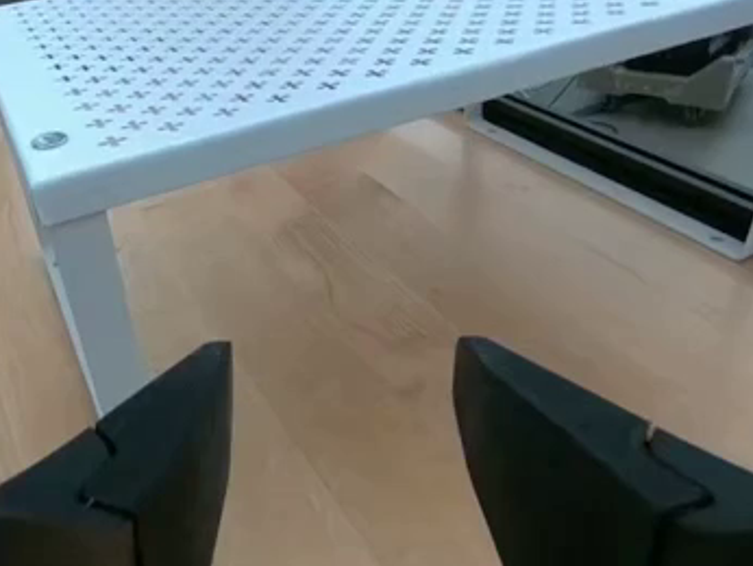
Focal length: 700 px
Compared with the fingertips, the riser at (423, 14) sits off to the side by 4.4 centimetres to the right.
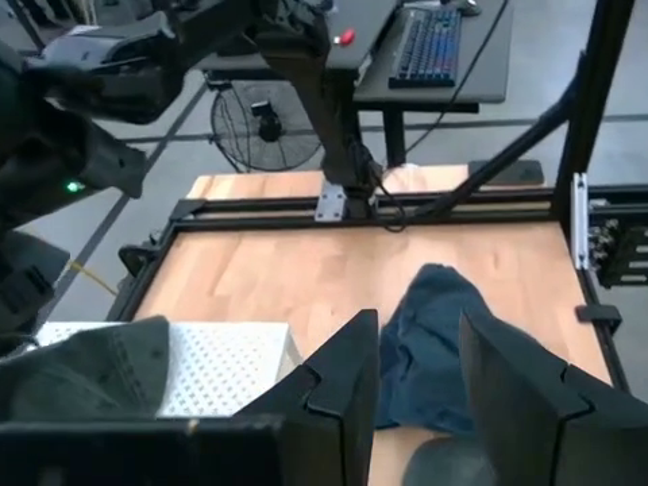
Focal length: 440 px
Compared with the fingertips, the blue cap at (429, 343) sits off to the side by 5.0 centimetres to the right.
